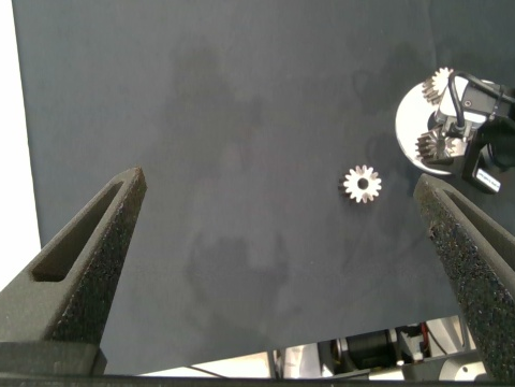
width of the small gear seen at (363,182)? ~49 mm.
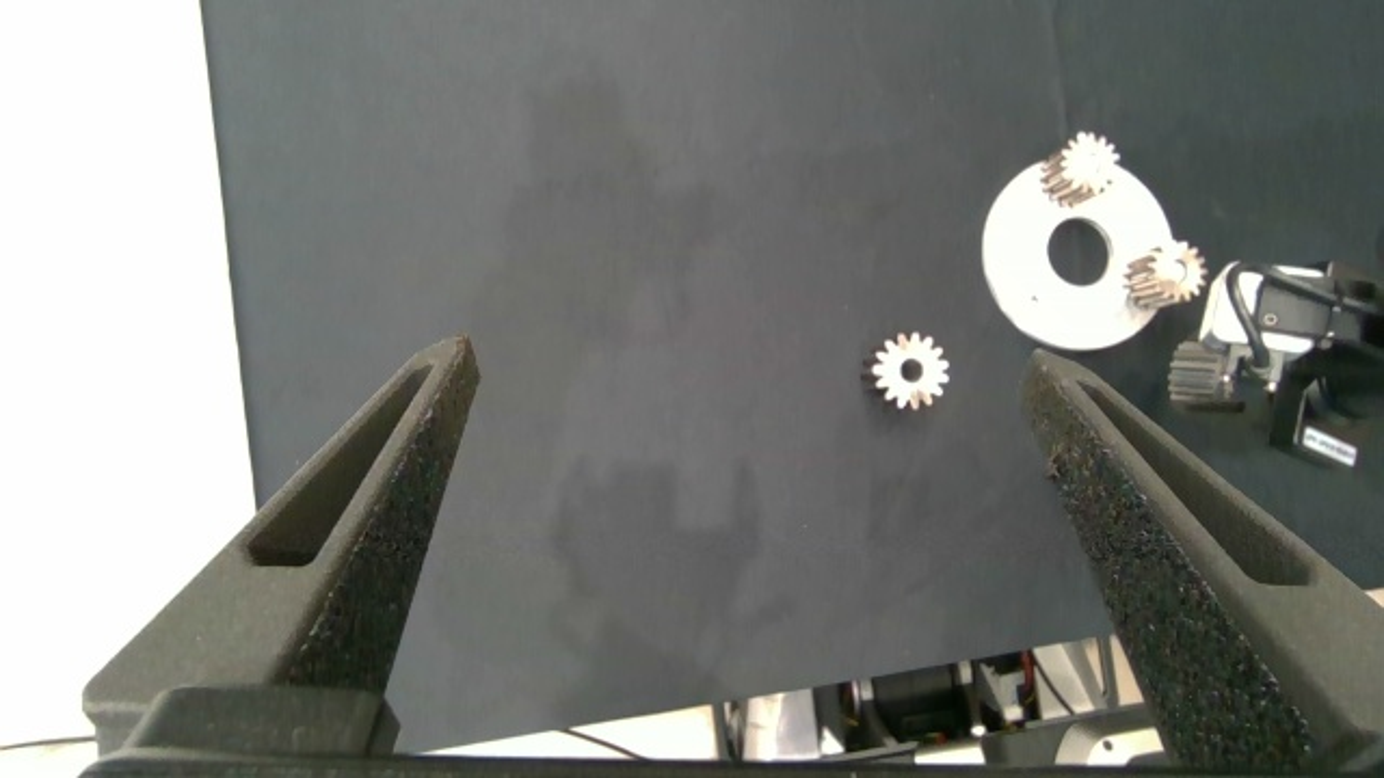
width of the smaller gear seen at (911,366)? ~44 mm.
